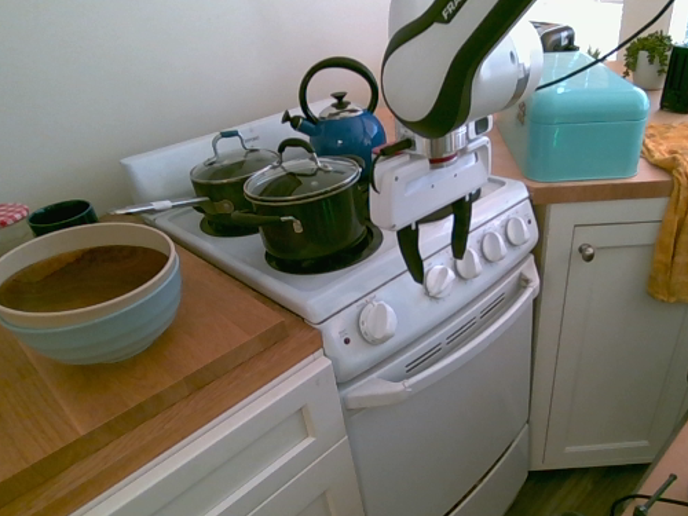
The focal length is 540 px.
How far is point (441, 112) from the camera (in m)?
0.487
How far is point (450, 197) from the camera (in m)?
0.703
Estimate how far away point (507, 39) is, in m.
0.514
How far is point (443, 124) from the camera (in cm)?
49.8
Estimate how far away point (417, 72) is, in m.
0.474
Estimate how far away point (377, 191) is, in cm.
63.2
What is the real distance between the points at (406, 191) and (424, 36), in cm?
20.4
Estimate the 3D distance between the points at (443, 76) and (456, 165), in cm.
23.2
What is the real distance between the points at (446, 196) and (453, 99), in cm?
22.3
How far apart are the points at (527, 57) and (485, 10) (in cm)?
12.1
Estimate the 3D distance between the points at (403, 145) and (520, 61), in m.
0.164
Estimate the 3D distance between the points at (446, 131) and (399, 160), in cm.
13.3
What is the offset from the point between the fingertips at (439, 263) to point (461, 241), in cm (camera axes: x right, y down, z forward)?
3.1, -3.1, 0.6
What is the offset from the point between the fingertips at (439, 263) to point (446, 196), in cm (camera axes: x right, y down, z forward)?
0.5, -8.2, -6.7
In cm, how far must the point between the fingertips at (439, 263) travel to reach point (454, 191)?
10.7
